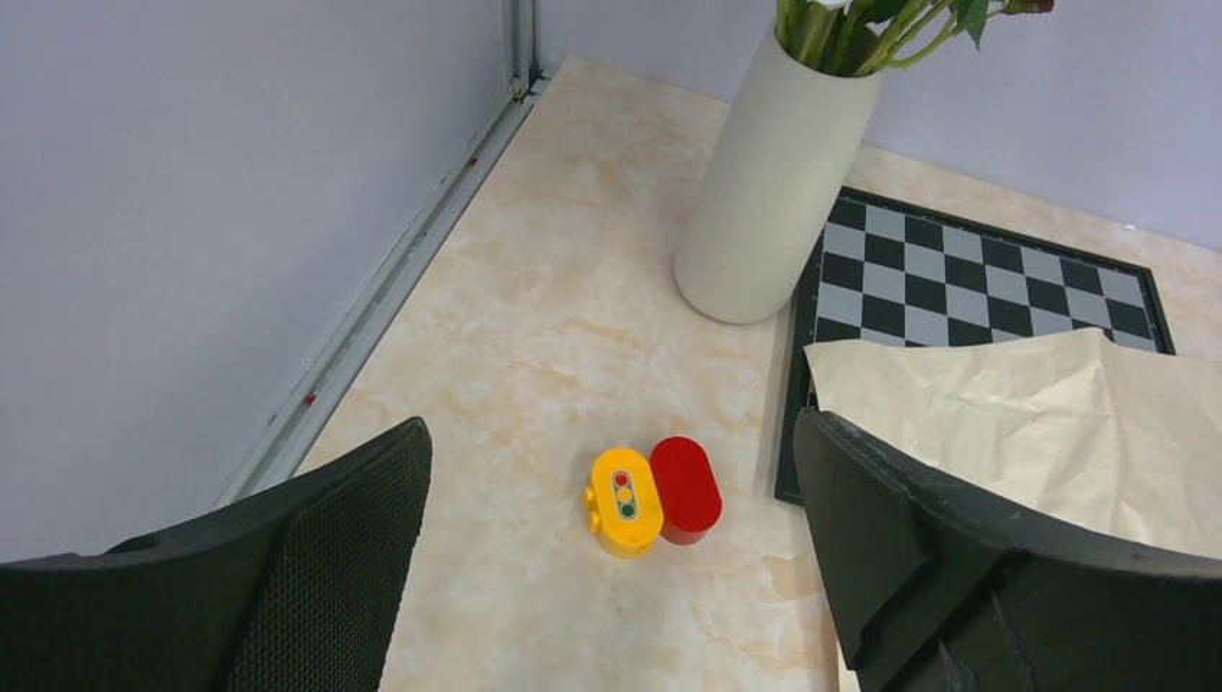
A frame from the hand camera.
red block position in the image = (686, 488)
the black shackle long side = Not in the image.
the yellow block z distance from camera = 38.3 cm.
